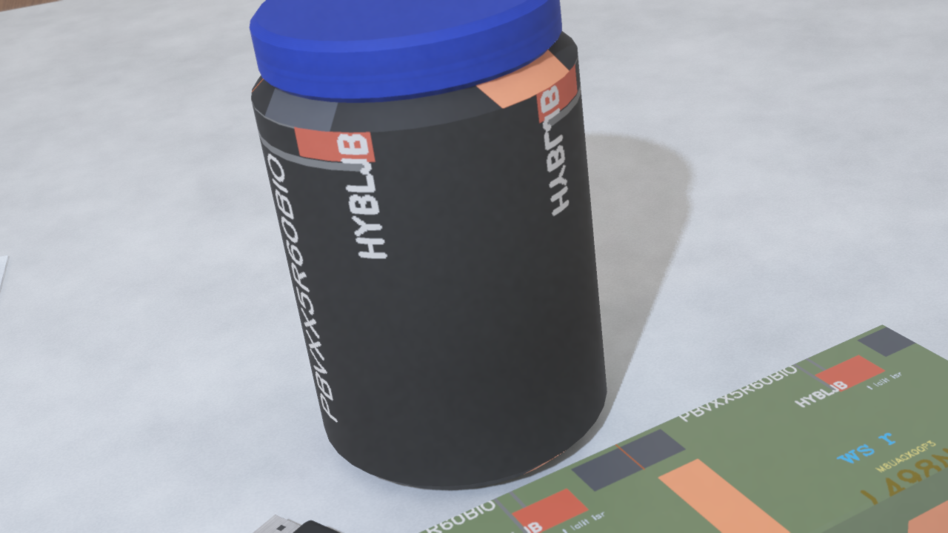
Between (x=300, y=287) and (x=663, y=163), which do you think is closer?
(x=300, y=287)

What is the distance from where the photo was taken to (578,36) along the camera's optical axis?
66.1 centimetres

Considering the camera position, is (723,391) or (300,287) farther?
(723,391)

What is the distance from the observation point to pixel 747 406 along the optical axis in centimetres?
28.9

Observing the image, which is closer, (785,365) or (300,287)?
(300,287)

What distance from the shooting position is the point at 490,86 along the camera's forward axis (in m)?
0.281

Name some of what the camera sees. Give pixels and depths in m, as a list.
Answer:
- jar (435, 229): 0.288 m

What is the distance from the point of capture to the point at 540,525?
261mm

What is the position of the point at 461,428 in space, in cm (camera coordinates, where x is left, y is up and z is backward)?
(0.3, -4.2, -31.5)

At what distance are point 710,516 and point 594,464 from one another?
1.23 inches

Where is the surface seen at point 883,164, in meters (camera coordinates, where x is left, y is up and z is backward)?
(-0.160, 0.040, -0.476)

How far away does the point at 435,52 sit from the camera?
0.272 metres

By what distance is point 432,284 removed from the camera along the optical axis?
295 millimetres

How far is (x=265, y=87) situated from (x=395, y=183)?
0.046 metres

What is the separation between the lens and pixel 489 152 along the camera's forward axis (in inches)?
11.14

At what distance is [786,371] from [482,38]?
0.363 ft

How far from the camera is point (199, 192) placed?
1.758ft

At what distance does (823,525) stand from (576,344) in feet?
0.301
